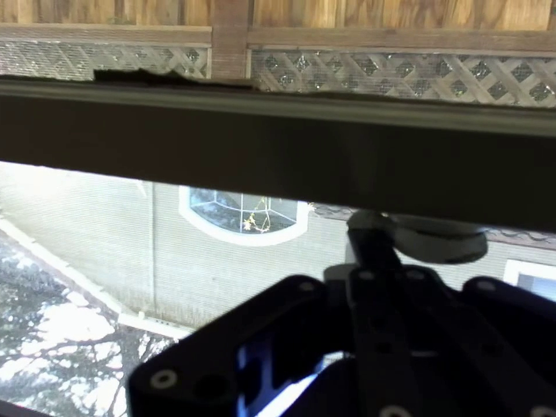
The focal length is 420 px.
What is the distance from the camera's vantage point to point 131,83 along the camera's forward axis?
7.03 inches

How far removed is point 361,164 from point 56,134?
4.75 inches

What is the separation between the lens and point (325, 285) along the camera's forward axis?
0.414 feet

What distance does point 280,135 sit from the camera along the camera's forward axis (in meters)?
0.139

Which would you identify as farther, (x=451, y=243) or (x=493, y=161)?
(x=451, y=243)

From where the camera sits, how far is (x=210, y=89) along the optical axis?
0.164 meters

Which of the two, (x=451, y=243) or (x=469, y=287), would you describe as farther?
(x=451, y=243)

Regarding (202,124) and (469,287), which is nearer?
(469,287)

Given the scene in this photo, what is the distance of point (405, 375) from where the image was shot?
3.06 inches

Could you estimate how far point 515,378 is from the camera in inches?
3.02

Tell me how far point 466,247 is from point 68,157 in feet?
0.512

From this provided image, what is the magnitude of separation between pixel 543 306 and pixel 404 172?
0.052 m

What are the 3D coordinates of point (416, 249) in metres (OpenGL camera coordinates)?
(0.050, -0.015, -0.153)

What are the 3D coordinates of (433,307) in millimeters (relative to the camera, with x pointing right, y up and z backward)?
(38, -25, -104)

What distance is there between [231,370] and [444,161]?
83mm

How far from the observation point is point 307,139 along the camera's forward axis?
0.137 m

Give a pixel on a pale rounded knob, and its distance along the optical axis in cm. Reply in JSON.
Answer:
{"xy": [440, 242], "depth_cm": 15.0}

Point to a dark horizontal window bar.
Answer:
(237, 145)

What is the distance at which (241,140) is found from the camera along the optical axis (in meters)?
0.144
